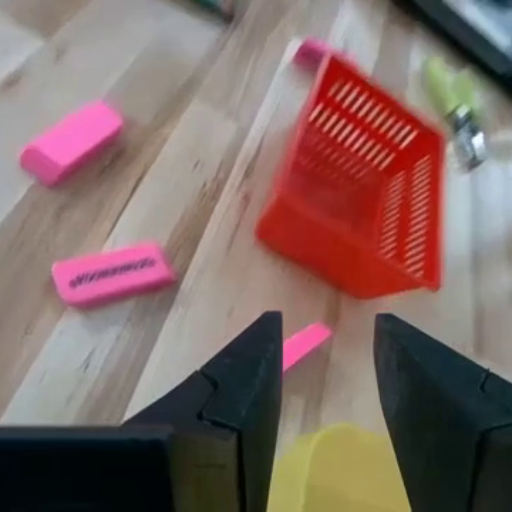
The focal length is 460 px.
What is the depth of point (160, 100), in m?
0.310
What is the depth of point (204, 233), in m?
0.280
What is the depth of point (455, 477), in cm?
6.5
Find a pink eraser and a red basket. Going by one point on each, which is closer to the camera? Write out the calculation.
Pink eraser: pixel (53, 155), depth ≈ 23.5 cm
Red basket: pixel (329, 199), depth ≈ 35.8 cm
Depths: 23.5 < 35.8
Closer: pink eraser
